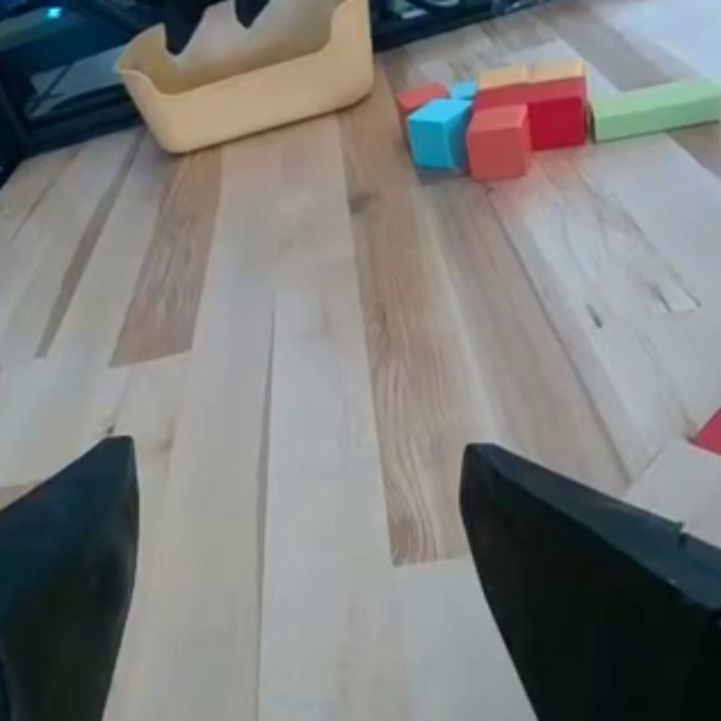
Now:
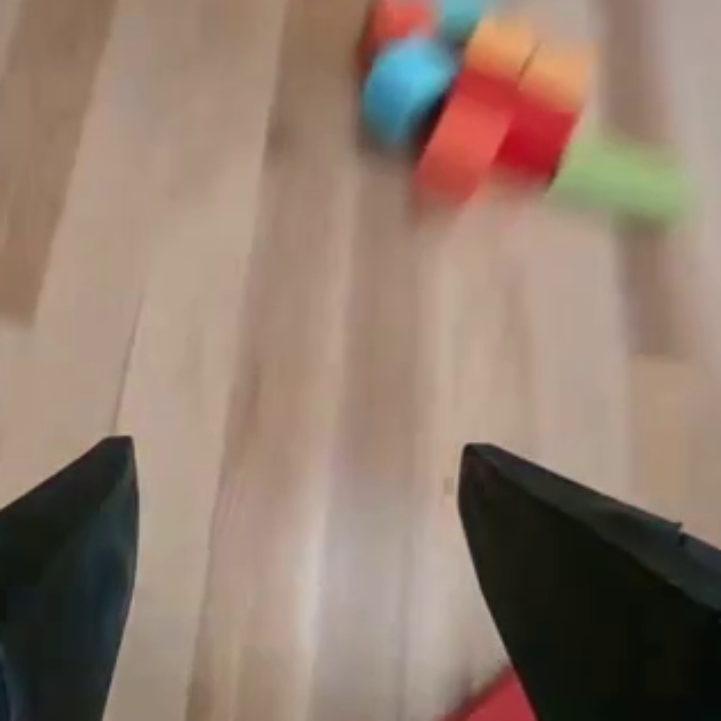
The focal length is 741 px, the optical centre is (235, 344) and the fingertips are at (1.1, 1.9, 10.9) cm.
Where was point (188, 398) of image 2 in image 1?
[327, 344]
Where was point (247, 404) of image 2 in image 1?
[380, 333]
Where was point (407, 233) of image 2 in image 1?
[484, 204]
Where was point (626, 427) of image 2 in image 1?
out of view
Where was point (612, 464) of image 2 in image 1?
out of view
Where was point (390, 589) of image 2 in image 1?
[569, 398]
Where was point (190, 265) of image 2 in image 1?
[309, 279]
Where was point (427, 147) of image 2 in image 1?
[469, 145]
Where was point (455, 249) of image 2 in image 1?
[529, 197]
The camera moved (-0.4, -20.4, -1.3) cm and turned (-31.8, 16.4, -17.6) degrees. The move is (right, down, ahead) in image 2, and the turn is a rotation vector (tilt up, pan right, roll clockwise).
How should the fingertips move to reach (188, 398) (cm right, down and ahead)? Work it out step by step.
Match in image 1: (327, 344)
Lens distortion: small
Corrected for the turn = (327, 344) rotated by (31.8, -16.4, 17.6) degrees = (176, -113)
Disparity in y = -113 - 398 = -511 px
Pixels from centre = -113 - 344 = -457 px
Depth = (focal length * move down - pixels from centre * move ahead) / disparity = (741 * (-20.4) - (-457) * (-1.3)) / (-511) = (-15116.4 - 594.1) / (-511) = -15710.5 / (-511) = 30.7 cm
Right of the camera = (x - centre x) * depth / focal length = (188 - 235) * 30.7 / 741 = -1.9 cm
Down from the camera = (y - centre y) * depth / focal length = (398 - 344) * 30.7 / 741 = 2.2 cm
From the fingertips = (right, down, depth) - fingertips = (-1.9, 2.2, 30.7) - (1.1, 1.9, 10.9) = (-3.0, 0.3, 19.8) cm
If I closed now, would that point be between the fingertips? no
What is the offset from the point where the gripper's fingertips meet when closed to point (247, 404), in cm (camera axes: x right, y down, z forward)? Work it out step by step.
Match in image 1: (380, 333)
Lens distortion: small
Corrected for the turn = (380, 333) rotated by (31.8, -16.4, 17.6) degrees = (237, -101)
Disparity in y = -101 - 404 = -505 px
Pixels from centre = -101 - 344 = -445 px
Depth = (focal length * move down - pixels from centre * move ahead) / disparity = (741 * (-20.4) - (-445) * (-1.3)) / (-505) = (-15116.4 - 578.5) / (-505) = -15694.9 / (-505) = 31.1 cm
Right of the camera = (x - centre x) * depth / focal length = (247 - 235) * 31.1 / 741 = 0.5 cm
Down from the camera = (y - centre y) * depth / focal length = (404 - 344) * 31.1 / 741 = 2.5 cm
From the fingertips = (right, down, depth) - fingertips = (0.5, 2.5, 31.1) - (1.1, 1.9, 10.9) = (-0.6, 0.6, 20.2) cm
If I closed now, would that point be between the fingertips? no
